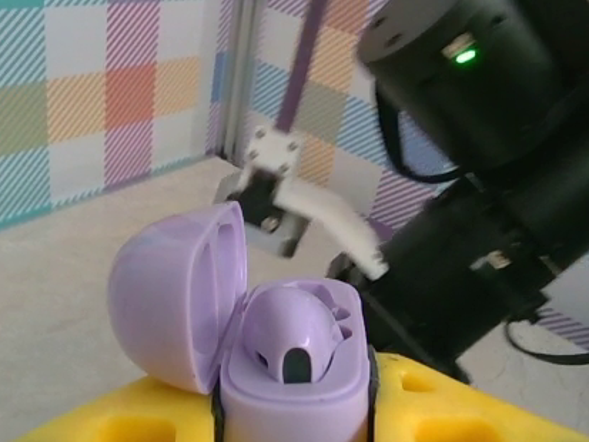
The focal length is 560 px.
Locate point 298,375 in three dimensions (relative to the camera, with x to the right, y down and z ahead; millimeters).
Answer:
(1, 19, 71)

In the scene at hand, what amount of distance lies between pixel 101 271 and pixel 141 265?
60.8 centimetres

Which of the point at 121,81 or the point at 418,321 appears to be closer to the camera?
the point at 418,321

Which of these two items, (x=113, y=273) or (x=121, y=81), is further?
(x=121, y=81)

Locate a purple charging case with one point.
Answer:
[287,421]

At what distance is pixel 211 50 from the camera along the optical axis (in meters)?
0.89

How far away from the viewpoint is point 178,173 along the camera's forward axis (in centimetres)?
87.9

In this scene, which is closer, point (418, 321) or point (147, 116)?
point (418, 321)

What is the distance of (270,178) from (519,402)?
480 millimetres

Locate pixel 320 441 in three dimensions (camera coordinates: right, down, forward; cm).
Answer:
(0.3, 2.6, 6.8)

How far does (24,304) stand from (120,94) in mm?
331

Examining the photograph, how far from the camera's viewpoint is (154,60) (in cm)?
79.9

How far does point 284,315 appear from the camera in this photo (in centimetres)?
7.4

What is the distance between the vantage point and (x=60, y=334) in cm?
55.3

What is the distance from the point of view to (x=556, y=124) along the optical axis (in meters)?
0.19

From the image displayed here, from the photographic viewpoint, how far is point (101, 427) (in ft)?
0.22

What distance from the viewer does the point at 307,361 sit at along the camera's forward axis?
0.233 ft

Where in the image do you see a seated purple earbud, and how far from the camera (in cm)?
(304, 341), 7.2 cm

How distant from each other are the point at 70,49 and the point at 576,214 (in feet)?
2.12
